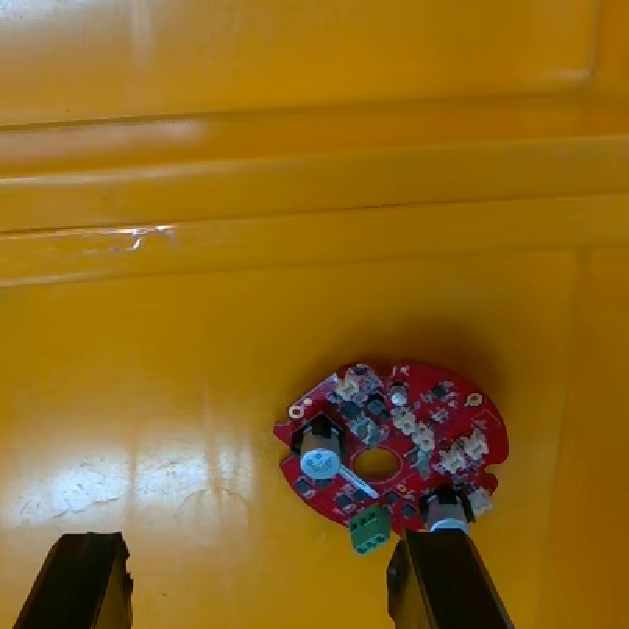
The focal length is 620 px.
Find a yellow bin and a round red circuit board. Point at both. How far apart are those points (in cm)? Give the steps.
Yellow bin: at (142, 403), depth: about 24.9 cm
Round red circuit board: at (392, 461), depth: about 25.9 cm
Offset in the image plane: about 10.7 cm
Depth offset = 25.9 - 24.9 = 1.0 cm
Straight-line distance = sqrt(offset in the image plane^2 + depth offset^2) = sqrt(10.7^2 + 1.0^2) = 10.7 cm
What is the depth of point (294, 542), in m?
0.28
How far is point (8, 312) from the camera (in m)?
0.23
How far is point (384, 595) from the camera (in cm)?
28.9
